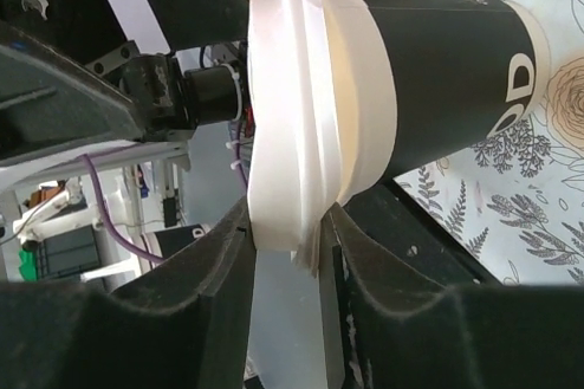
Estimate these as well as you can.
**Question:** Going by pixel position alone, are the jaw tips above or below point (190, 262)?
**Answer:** above

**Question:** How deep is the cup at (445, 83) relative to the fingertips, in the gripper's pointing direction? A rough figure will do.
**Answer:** 4 centimeters

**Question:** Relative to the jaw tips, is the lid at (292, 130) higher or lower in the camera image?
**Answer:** higher

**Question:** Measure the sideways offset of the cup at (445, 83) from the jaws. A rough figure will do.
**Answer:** right: 5 centimeters

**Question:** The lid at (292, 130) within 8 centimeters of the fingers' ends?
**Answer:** yes

